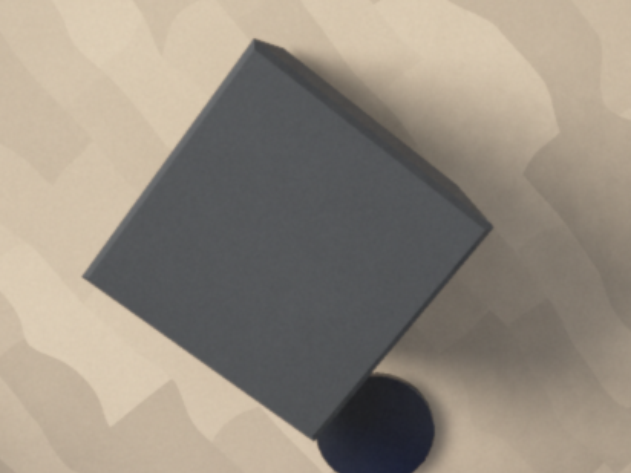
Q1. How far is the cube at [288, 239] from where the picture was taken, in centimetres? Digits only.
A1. 9.6

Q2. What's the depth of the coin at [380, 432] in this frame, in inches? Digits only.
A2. 5.5

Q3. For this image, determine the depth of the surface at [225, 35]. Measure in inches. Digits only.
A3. 5.1

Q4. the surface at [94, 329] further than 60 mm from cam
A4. Yes

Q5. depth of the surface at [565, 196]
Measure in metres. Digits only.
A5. 0.131

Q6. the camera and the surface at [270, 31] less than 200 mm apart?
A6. Yes

